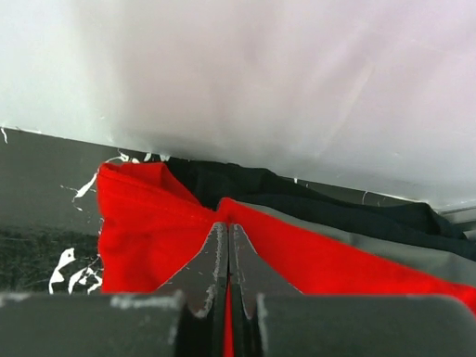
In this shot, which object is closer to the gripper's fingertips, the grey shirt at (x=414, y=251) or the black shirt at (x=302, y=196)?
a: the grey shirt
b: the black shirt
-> b: the black shirt
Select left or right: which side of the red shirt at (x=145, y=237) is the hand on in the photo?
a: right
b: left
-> a: right
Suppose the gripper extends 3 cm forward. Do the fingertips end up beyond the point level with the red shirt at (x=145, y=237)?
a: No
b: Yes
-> b: Yes
